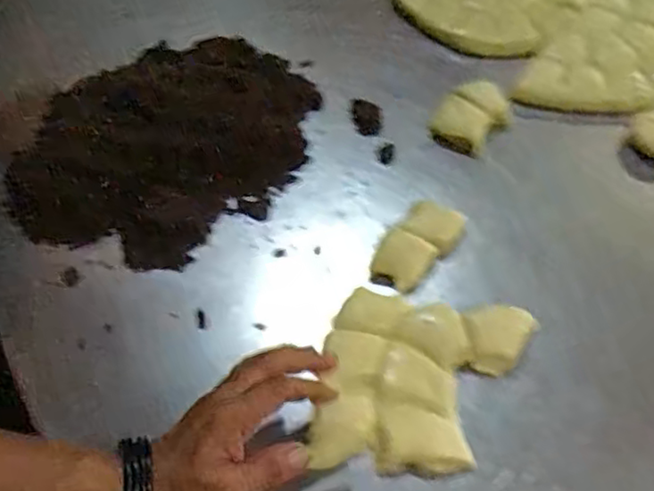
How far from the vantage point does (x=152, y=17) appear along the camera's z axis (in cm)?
87.2

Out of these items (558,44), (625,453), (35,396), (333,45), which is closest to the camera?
(625,453)

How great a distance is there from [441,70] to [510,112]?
4.43 inches

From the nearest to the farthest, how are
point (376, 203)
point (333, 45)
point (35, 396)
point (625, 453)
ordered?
point (625, 453), point (35, 396), point (376, 203), point (333, 45)

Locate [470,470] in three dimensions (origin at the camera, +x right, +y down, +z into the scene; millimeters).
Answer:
(106, 165, 493)

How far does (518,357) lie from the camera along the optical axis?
1.775 ft

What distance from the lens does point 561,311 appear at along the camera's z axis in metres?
0.568

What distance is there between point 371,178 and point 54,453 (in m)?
0.387

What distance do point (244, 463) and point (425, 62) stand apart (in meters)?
0.513

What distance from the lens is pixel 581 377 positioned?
1.734 feet

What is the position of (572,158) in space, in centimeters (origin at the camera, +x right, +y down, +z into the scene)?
(23.2, -8.2, 64.4)

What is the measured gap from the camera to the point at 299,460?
429mm

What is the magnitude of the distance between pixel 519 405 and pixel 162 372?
0.965 ft

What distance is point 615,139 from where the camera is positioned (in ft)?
2.175

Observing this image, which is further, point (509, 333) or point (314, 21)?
point (314, 21)

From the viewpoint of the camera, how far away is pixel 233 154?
697 millimetres

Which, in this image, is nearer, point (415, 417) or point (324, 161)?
point (415, 417)

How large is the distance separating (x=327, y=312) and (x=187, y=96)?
25.2 cm

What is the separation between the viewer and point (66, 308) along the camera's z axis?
59.3 centimetres

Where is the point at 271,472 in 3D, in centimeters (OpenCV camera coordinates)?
(-3.5, 14.4, 42.4)

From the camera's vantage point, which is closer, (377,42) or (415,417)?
(415,417)

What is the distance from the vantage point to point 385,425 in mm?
511

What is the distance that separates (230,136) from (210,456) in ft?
1.197
